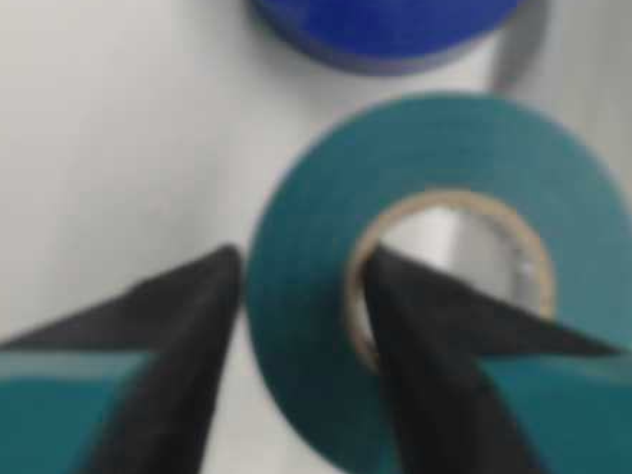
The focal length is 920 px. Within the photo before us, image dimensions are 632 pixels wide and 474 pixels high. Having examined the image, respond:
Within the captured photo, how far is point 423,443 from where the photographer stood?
0.378ft

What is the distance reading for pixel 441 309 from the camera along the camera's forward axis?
0.121 metres

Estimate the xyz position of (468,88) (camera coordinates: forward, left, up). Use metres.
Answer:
(0.226, -0.037, 0.036)

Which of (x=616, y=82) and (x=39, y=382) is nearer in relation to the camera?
(x=39, y=382)

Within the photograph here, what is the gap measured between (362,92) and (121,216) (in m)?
0.066

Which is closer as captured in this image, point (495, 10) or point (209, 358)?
point (209, 358)

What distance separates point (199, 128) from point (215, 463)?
8.1cm

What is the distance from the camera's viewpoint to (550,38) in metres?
0.226

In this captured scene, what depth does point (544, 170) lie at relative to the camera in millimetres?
143

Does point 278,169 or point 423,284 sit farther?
point 278,169

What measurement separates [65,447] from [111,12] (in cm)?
16.0

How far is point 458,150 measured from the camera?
0.143 metres

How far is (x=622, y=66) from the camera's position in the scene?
21.3 cm

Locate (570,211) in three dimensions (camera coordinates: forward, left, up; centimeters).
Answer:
(14.3, -3.9, 0.4)

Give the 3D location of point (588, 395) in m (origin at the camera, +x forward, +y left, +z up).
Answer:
(0.082, -0.024, -0.014)

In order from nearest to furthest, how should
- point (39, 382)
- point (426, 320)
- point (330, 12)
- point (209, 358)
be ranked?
1. point (39, 382)
2. point (426, 320)
3. point (209, 358)
4. point (330, 12)

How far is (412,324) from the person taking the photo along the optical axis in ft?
0.392

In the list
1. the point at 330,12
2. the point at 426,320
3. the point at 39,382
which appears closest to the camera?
the point at 39,382

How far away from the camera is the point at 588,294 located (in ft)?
0.467

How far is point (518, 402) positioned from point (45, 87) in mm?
171

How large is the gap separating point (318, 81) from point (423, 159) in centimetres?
8.6

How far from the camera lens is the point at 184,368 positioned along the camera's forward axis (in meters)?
0.122

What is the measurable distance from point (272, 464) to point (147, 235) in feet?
0.205
